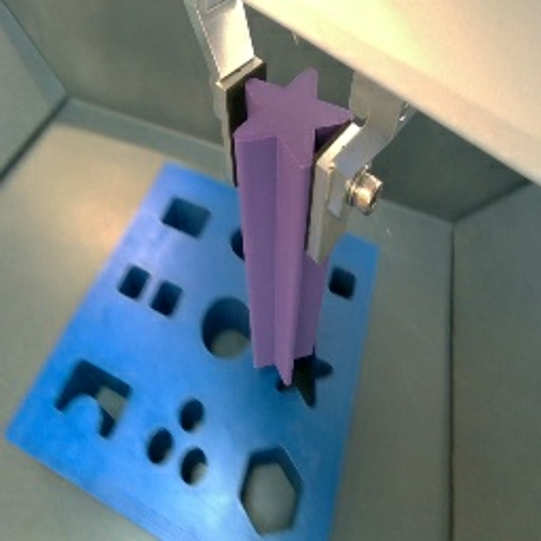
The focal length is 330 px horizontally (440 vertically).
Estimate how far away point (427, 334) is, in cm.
33.0
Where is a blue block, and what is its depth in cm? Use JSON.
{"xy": [146, 385], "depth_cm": 25.1}
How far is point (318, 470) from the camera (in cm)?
23.0
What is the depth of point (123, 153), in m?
0.427
